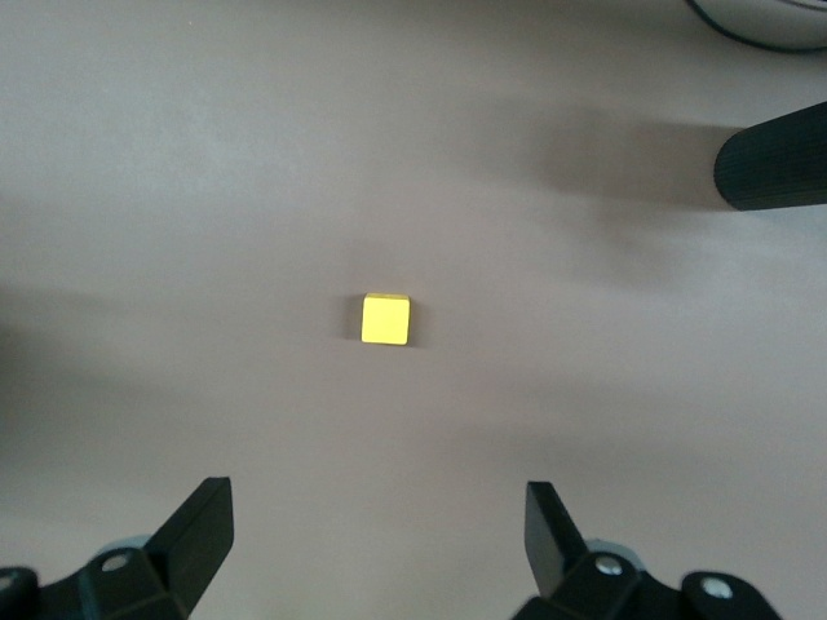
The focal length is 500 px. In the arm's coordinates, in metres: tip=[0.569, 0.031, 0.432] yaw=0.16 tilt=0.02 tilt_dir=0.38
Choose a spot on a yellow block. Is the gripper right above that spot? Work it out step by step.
Yellow block: pixel (385, 317)
Where the gripper would land: (395, 327)
Offset right in the picture ≈ -0.010 m
Offset up in the picture ≈ 0.012 m
Picture right, in the arm's axes = (cos(yaw), sin(yaw)) = (cos(0.16), sin(0.16)) = (0.987, 0.159)
Picture up, in the arm's axes = (-sin(yaw), cos(yaw)) = (-0.159, 0.987)
Move = offset right × picture right + offset up × picture up = -0.010 × (0.987, 0.159) + 0.012 × (-0.159, 0.987) = (-0.012, 0.010) m
Target = tip + move = (0.569, 0.031) + (-0.012, 0.010) = (0.557, 0.041) m
Distance to move = √((-0.012)² + 0.010²) = 0.016 m
Lined up (within 0.02 m)? 0.016 < 0.02, so yes
